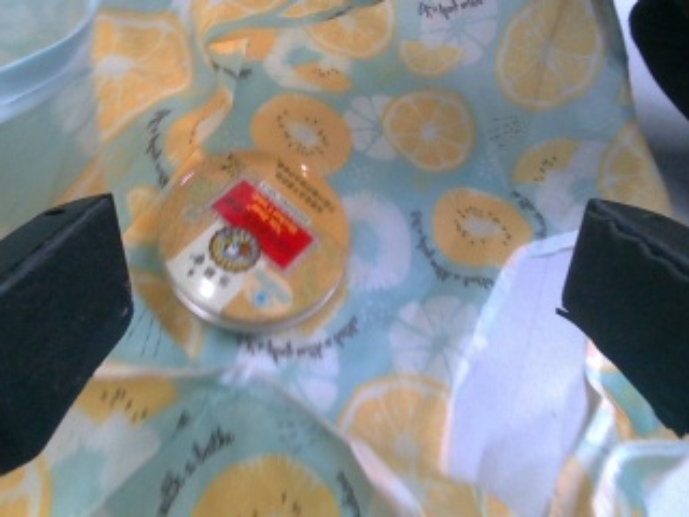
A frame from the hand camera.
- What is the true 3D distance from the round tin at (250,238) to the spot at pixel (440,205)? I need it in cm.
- 9.9 cm.
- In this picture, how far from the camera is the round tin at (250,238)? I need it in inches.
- 6.6 in.
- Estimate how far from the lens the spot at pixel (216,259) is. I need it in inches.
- 6.3 in.
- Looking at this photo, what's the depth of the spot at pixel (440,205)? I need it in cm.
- 22.4 cm.
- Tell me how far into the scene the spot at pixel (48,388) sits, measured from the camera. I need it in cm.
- 6.4 cm.
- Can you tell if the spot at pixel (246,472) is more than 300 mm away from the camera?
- Nope.
